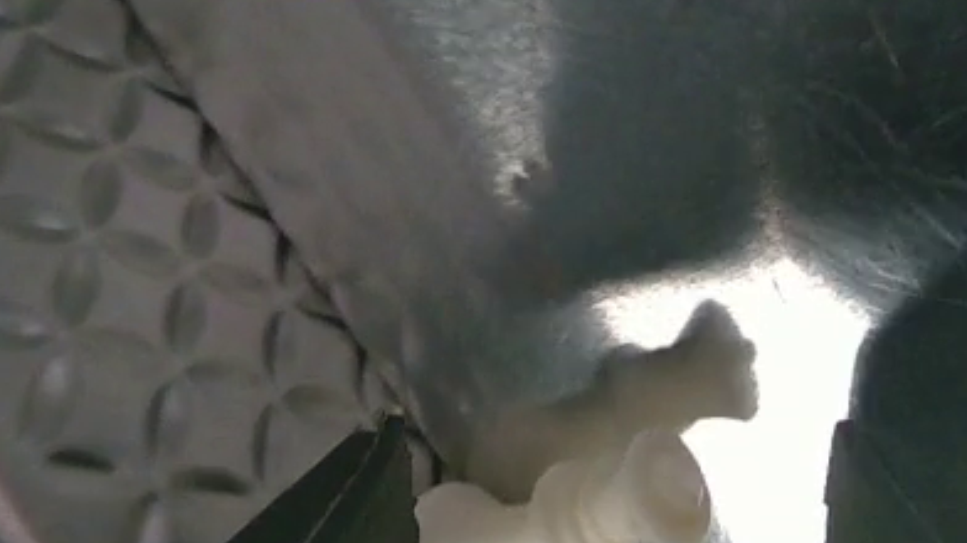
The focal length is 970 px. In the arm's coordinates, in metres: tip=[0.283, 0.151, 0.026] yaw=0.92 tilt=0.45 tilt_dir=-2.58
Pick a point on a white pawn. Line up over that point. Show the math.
White pawn: at (637, 497)
Spot straight below the gripper: (620, 479)
Offset right in the picture ≈ 0.004 m
Offset up in the picture ≈ 0.000 m
Picture right, in the arm's axes = (cos(yaw), sin(yaw)) = (cos(0.92), sin(0.92)) = (0.606, 0.796)
Picture up, in the arm's axes = (-sin(yaw), cos(yaw)) = (-0.796, 0.606)
Move = offset right × picture right + offset up × picture up = 0.004 × (0.606, 0.796) + 0.000 × (-0.796, 0.606) = (0.002, 0.003) m
Target = tip + move = (0.283, 0.151) + (0.002, 0.003) = (0.285, 0.154) m
Length of the move = √(0.002² + 0.003²) = 0.004 m
Lined up to begin with (within 0.02 m)? 0.004 < 0.02, so yes
